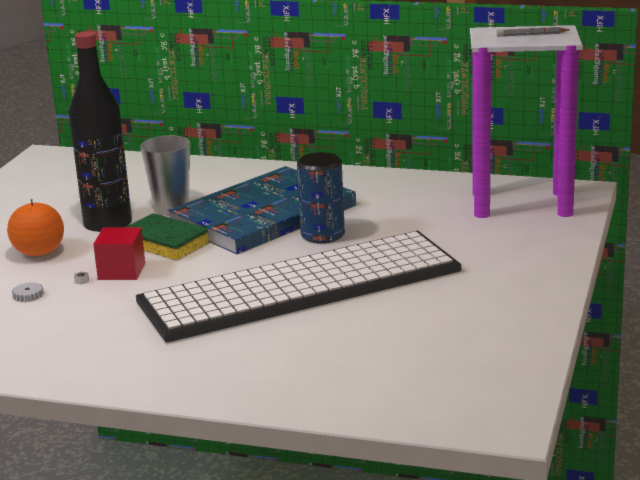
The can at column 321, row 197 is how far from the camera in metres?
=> Approximately 1.98m.
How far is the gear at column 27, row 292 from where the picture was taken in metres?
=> Looks like 1.89m.
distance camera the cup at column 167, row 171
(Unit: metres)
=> I'd estimate 2.10m.
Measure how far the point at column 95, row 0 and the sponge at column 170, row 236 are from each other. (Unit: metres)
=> Roughly 0.64m.
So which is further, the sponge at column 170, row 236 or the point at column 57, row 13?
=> The point at column 57, row 13 is the more distant one.
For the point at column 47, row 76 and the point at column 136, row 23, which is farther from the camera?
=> The point at column 47, row 76 is further.
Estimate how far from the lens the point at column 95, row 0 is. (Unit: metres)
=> The camera is 2.44m from the point at column 95, row 0.
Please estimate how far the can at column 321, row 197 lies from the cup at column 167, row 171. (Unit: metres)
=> Somewhere around 0.27m.
